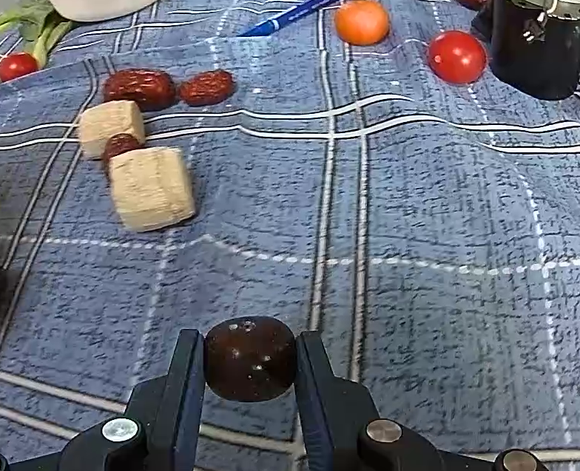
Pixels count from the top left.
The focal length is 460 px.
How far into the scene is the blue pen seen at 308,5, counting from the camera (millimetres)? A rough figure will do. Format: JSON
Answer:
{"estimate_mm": 292}
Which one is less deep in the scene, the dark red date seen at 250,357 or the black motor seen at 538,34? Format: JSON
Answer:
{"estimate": "dark red date"}
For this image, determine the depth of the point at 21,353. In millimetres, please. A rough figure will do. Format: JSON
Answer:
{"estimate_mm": 160}
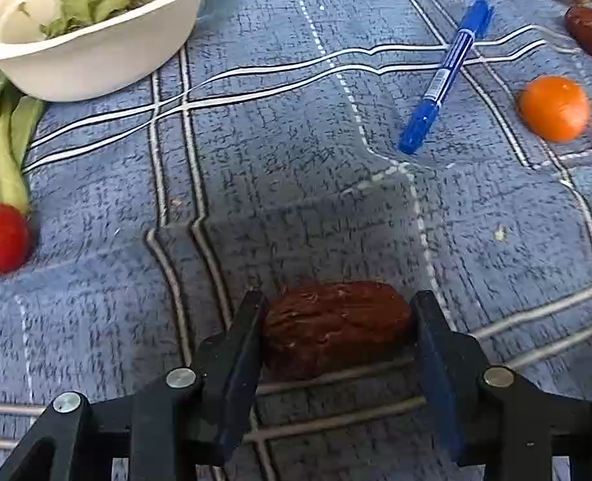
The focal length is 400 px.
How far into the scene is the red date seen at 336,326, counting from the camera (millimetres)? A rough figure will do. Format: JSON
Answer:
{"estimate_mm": 107}
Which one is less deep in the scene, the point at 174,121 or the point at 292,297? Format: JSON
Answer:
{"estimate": "point at 292,297"}
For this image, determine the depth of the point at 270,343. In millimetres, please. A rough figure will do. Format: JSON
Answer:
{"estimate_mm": 107}
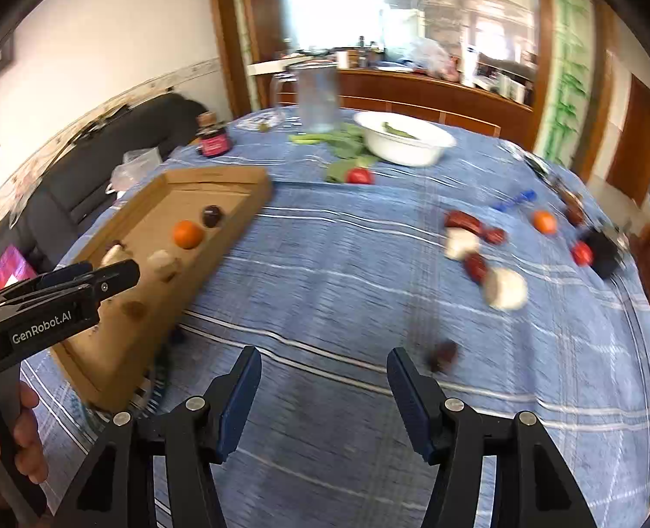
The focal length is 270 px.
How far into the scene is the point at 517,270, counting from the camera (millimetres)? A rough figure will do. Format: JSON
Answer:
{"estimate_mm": 220}
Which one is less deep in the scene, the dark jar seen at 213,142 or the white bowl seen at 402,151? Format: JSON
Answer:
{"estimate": "white bowl"}
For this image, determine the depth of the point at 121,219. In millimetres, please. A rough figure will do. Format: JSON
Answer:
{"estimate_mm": 298}
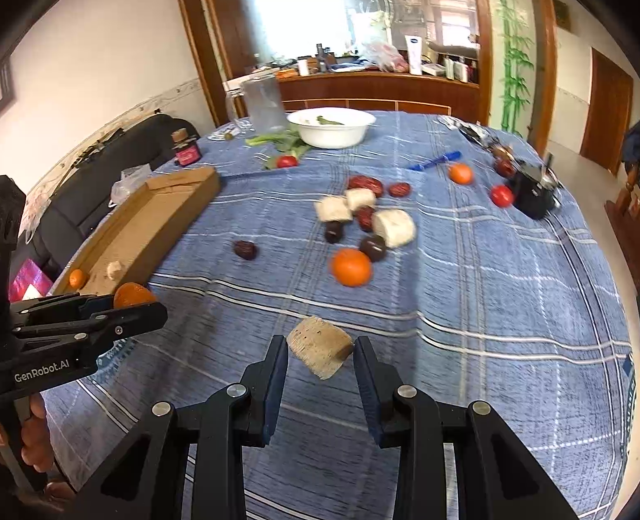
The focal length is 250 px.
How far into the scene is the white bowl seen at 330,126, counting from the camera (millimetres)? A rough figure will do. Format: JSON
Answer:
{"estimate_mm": 359}
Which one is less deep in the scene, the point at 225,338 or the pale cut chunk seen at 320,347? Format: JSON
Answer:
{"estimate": "pale cut chunk seen at 320,347"}
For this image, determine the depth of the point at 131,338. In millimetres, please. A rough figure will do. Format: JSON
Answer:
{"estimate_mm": 203}
